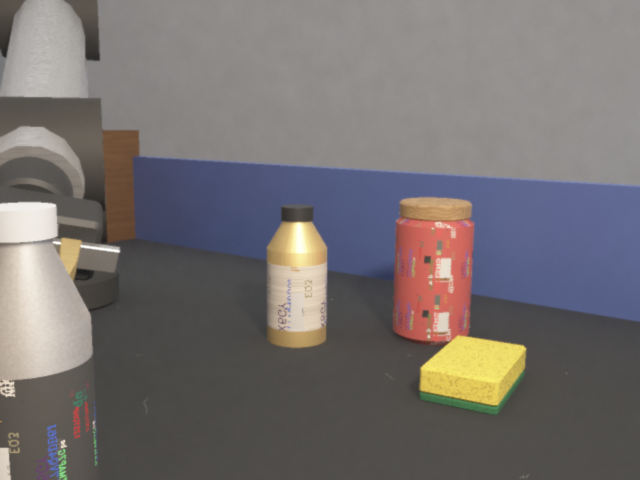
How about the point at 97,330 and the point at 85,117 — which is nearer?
the point at 85,117

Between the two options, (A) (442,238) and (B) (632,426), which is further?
(A) (442,238)

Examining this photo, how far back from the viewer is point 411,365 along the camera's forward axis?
0.597 meters

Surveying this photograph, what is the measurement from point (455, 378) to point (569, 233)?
1.091 feet

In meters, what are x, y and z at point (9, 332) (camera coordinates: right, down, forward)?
(-0.125, 0.037, 0.283)

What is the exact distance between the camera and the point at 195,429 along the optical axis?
47.0cm

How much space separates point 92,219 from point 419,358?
1.006 feet

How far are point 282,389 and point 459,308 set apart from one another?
19.6 centimetres

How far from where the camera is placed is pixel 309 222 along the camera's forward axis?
0.643m

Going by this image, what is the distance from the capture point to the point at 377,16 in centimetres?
339.7

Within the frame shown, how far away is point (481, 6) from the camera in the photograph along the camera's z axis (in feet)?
10.614

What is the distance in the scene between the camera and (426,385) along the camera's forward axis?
51.8 centimetres

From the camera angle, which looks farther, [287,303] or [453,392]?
[287,303]

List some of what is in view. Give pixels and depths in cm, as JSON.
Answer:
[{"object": "sponge", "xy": [473, 374], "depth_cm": 50.3}, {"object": "bottle", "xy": [296, 281], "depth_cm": 63.1}]

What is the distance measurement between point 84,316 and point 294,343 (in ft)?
1.141

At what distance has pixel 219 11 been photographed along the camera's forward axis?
3660mm

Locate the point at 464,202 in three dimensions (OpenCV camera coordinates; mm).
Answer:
(134, -35, 651)

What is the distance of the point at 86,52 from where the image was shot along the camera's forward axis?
0.783m
